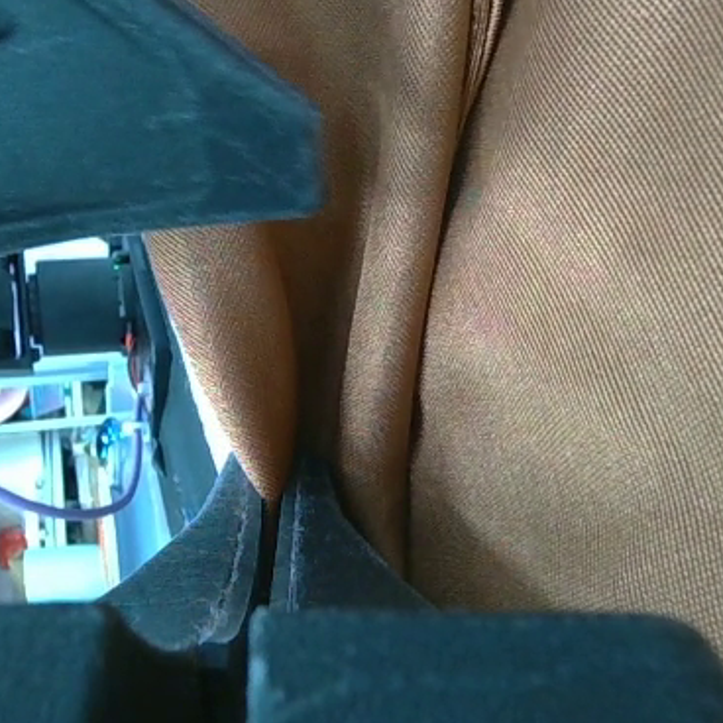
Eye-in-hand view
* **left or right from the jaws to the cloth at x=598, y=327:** Right.
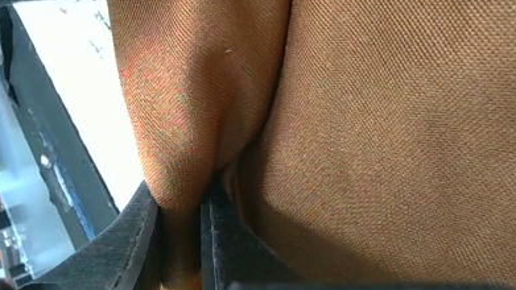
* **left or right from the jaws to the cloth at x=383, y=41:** Right.
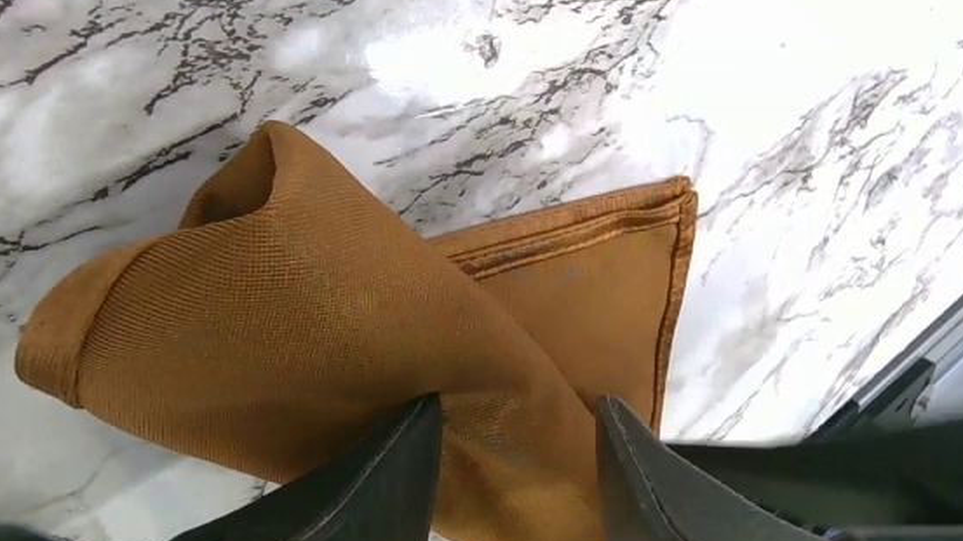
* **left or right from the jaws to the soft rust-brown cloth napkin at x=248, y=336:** Left.
